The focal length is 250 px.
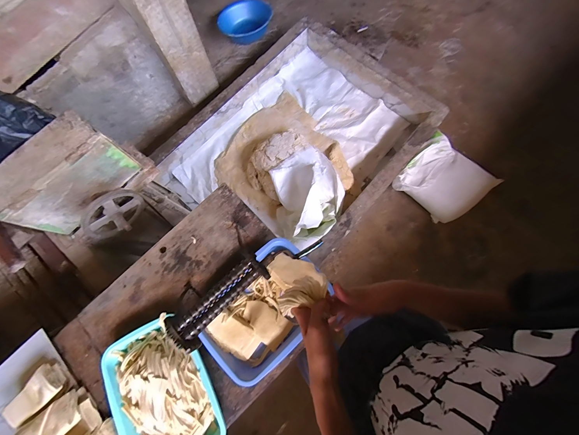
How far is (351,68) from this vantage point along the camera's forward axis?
5.590ft

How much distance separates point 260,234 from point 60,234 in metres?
0.74

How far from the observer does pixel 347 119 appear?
5.793ft

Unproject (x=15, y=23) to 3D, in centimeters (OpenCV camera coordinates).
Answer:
(-113.8, -80.6, 105.6)

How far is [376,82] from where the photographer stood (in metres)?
1.65

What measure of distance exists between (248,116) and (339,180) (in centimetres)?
79.0

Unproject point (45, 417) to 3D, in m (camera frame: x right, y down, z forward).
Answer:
(-0.535, 0.437, 0.557)

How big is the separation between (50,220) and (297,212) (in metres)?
1.01

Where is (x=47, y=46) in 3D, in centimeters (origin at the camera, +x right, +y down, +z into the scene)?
(-111.4, -78.7, 117.2)

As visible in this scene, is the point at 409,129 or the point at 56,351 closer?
the point at 56,351

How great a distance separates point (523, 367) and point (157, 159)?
166.3cm

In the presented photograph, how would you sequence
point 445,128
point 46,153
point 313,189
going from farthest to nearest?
point 445,128 > point 313,189 > point 46,153

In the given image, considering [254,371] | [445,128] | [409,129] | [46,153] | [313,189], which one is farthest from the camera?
[445,128]

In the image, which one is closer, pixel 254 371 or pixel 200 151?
pixel 254 371

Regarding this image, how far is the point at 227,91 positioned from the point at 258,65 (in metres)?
0.28

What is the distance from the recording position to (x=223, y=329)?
61.3 centimetres

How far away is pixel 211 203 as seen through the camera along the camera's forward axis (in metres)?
0.72

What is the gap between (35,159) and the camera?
2.356ft

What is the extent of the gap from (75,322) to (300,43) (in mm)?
1933

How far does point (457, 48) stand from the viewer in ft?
6.24

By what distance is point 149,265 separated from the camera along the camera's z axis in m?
0.70

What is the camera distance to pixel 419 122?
158.0 centimetres

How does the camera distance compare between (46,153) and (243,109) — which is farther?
(243,109)
